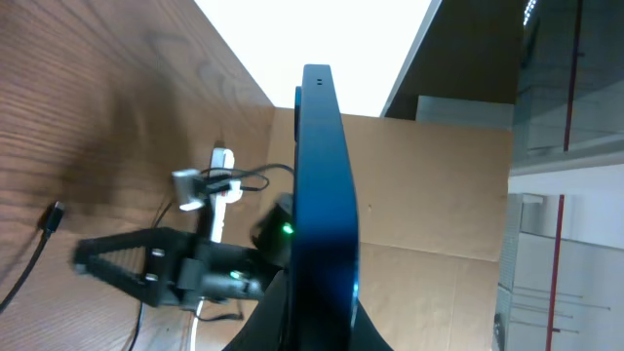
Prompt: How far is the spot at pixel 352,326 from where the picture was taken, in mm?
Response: 60 millimeters.

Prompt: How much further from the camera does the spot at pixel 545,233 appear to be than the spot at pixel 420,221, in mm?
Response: 1747 millimeters.

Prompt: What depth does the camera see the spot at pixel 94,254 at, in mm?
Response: 260 millimeters.

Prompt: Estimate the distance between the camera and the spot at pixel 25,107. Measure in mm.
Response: 260 millimeters.

